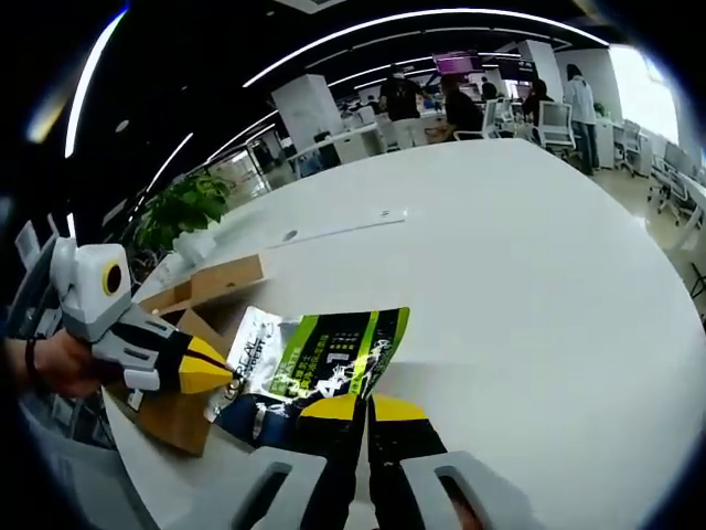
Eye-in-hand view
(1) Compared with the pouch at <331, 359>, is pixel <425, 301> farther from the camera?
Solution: yep
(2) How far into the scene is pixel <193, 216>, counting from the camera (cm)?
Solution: That's 55 centimetres.
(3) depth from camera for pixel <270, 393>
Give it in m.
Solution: It's roughly 0.14 metres from the lens.
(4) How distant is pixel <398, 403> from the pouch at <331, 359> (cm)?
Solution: Approximately 6 centimetres.
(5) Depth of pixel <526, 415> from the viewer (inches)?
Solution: 4 inches.
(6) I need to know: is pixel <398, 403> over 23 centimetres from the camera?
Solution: nope
